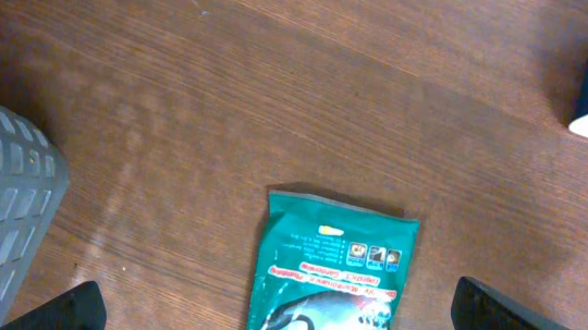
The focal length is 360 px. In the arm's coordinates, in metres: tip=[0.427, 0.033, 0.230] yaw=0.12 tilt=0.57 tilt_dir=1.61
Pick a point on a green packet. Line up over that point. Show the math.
Green packet: at (337, 246)
Where the gripper would land: (267, 239)
Error right in the image ≈ 0.062 m
Error up in the image ≈ -0.006 m
Image right, in the arm's axes = (cos(yaw), sin(yaw)) = (cos(0.12), sin(0.12)) = (0.993, 0.120)
Image up, in the arm's axes = (-sin(yaw), cos(yaw)) = (-0.120, 0.993)
Move = error right · image right + error up · image up = 0.062 · (0.993, 0.120) + (-0.006) · (-0.120, 0.993) = (0.062, 0.001) m
Goal = tip + move = (0.427, 0.033) + (0.062, 0.001) = (0.489, 0.034) m
Length of the move = √(0.062² + 0.001²) = 0.062 m
Lined up already (within 0.02 m)? 0.062 ≥ 0.02, so no
